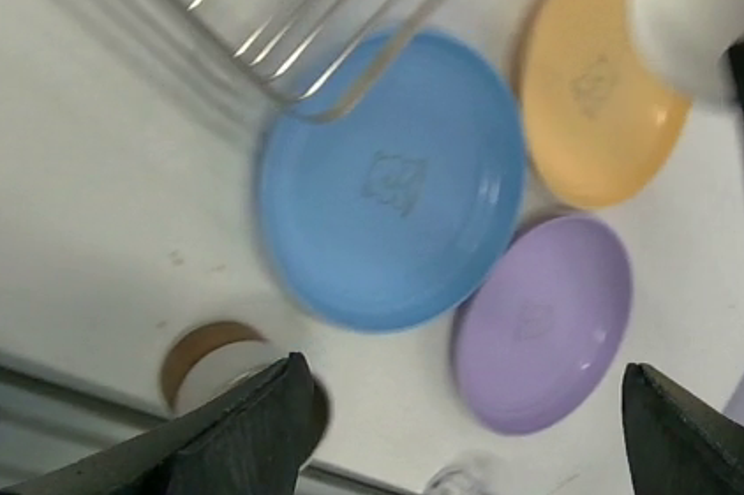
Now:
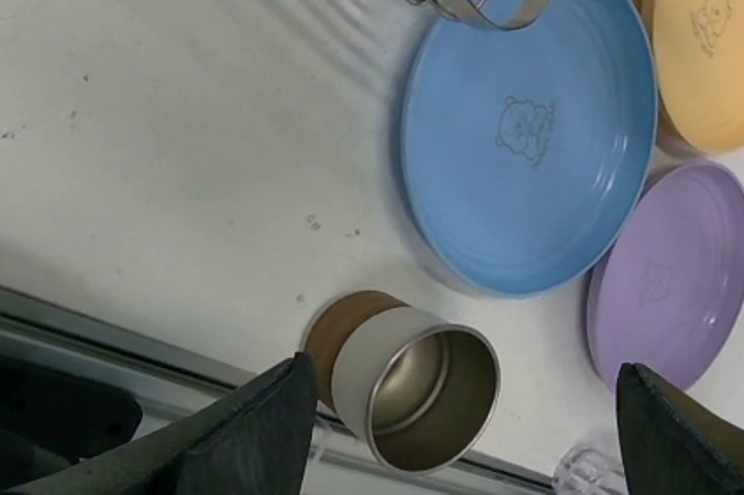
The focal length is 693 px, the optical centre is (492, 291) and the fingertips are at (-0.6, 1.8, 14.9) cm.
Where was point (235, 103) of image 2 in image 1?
[100, 153]
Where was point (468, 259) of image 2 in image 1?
[331, 296]
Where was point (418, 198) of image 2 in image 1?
[281, 241]
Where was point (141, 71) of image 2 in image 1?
[8, 124]
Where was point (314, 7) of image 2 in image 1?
[181, 72]
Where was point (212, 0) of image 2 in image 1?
[79, 65]
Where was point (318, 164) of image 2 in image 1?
[182, 208]
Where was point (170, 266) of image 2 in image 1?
[31, 292]
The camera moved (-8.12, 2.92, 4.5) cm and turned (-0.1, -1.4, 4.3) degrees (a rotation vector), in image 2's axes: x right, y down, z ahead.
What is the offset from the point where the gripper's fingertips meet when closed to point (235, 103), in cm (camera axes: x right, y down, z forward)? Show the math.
In image 1: (100, 153)
Lens distortion: small
With the camera's turn undone = (100, 153) rotated by (0.1, 1.4, -4.3) degrees = (113, 182)
Parallax in x = 113 - 235 = -122 px
Pixels from centre = 113 - 492 = -379 px
Depth = (focal length × move right - pixels from centre × move ahead) / parallax = (693 × (-8.12) - (-379) × 4.5) / (-122) = (-5627.16 - (-1705.5)) / (-122) = -3921.66 / (-122) = 32.1 cm
Right of the camera = (x - centre x) × depth / focal length = (235 - 492) × 32.1 / 693 = -11.9 cm
Down from the camera = (y - centre y) × depth / focal length = (103 - 291) × 32.1 / 693 = -8.7 cm
From the fingertips = (right, down, depth) - fingertips = (-11.9, -8.7, 32.1) - (-0.6, 1.8, 14.9) = (-11.3, -10.5, 17.2) cm
Would closing now pinch that exact spot? no
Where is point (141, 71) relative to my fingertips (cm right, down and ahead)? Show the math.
In image 1: (8, 124)
Lens distortion: small
With the camera's turn undone = (8, 124) rotated by (0.1, 1.4, -4.3) degrees = (22, 161)
Parallax in x = 22 - 141 = -119 px
Pixels from centre = 22 - 492 = -470 px
Depth = (focal length × move right - pixels from centre × move ahead) / parallax = (693 × (-8.12) - (-470) × 4.5) / (-119) = (-5627.16 - (-2115)) / (-119) = -3512.16 / (-119) = 29.5 cm
Right of the camera ≈ -15.1 cm
Down from the camera ≈ -9.5 cm
From the fingertips = (right, down, depth) - fingertips = (-15.1, -9.5, 29.5) - (-0.6, 1.8, 14.9) = (-14.5, -11.3, 14.6) cm
Would closing now pinch that exact spot? no
